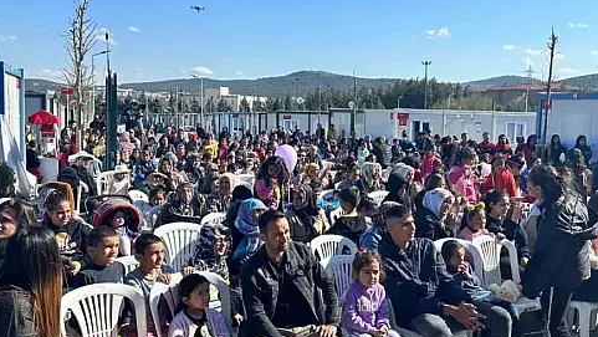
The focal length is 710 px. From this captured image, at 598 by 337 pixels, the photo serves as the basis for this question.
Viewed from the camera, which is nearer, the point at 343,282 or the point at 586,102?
the point at 343,282

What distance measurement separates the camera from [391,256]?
204 inches

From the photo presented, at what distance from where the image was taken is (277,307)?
4655 millimetres

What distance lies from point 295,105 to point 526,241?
6589 cm

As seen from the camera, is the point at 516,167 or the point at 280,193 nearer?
the point at 280,193

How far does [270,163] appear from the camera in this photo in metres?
7.82

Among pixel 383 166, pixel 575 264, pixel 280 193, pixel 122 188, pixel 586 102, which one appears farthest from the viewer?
pixel 586 102

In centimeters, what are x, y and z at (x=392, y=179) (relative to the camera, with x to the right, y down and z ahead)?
(109, 13, 817)

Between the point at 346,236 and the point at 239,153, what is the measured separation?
8572 millimetres

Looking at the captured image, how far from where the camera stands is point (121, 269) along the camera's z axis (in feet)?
16.4

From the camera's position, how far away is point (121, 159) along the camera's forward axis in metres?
17.7

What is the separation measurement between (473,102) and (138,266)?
209 feet

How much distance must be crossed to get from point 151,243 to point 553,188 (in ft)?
10.3

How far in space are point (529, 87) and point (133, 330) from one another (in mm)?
63689

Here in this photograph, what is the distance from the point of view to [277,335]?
177 inches

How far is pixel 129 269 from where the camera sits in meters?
5.16

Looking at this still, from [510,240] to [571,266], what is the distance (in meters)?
1.15

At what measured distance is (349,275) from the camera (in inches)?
223

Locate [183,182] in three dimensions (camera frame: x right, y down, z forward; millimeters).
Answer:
(-1342, 161, 8364)

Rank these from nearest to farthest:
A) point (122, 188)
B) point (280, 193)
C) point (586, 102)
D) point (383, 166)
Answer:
1. point (280, 193)
2. point (122, 188)
3. point (383, 166)
4. point (586, 102)

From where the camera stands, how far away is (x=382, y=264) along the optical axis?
5.13 m

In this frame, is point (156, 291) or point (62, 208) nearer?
point (156, 291)

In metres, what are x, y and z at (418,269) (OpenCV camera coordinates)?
(0.89, 0.75, 5.22)
